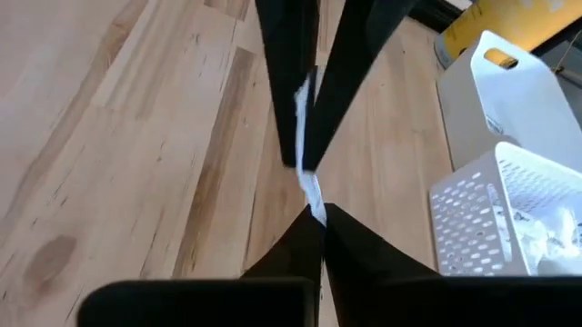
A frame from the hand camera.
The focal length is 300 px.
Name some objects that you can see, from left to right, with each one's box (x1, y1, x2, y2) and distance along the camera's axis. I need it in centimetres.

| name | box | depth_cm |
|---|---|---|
| white perforated plastic basket | [429, 142, 582, 276] | 25.3 |
| yellow cylindrical container | [435, 0, 582, 67] | 36.7 |
| white plastic bin | [437, 31, 582, 172] | 44.3 |
| clear plastic bag | [515, 203, 582, 275] | 26.5 |

